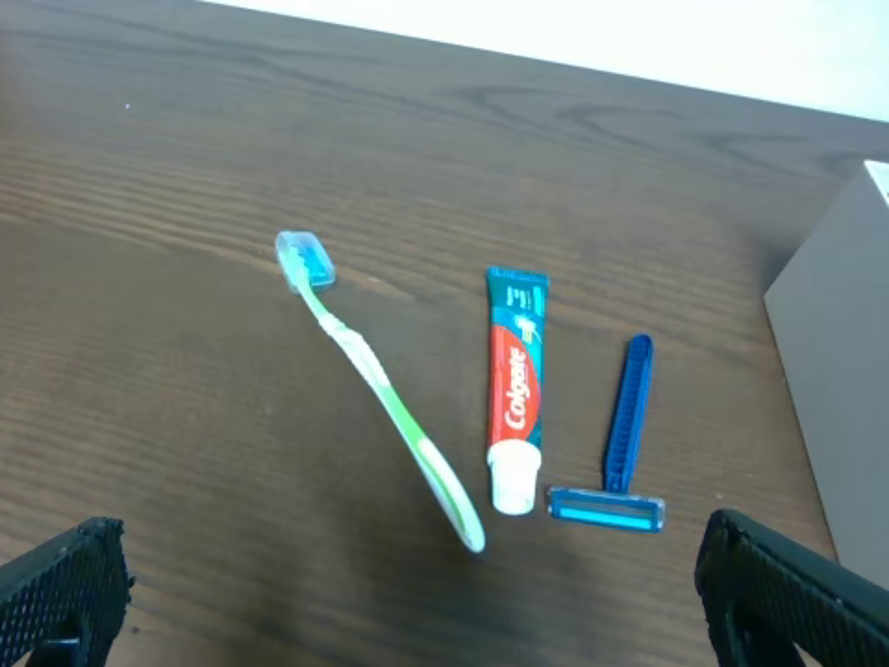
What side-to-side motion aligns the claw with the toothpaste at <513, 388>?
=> 5.0 centimeters to the right
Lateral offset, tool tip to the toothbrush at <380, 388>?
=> 0.9 centimeters to the left
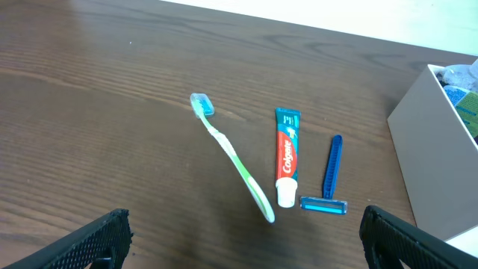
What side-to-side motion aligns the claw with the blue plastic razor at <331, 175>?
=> 10.0 centimeters to the right
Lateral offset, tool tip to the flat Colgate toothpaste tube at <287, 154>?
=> 5.1 centimeters to the right
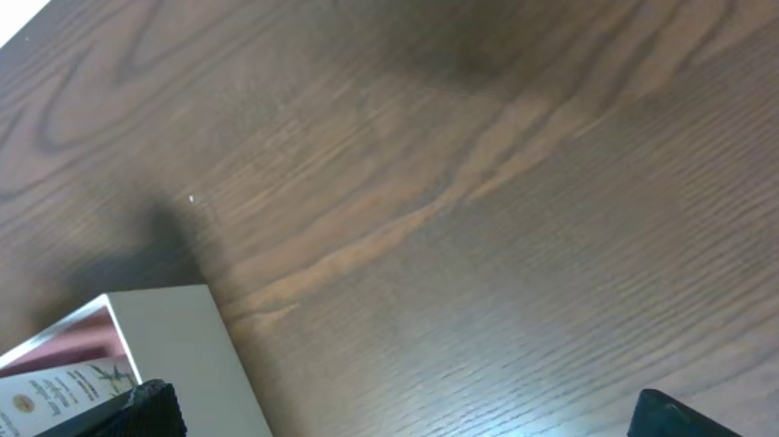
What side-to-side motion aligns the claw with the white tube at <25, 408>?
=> 19.3 centimeters to the left
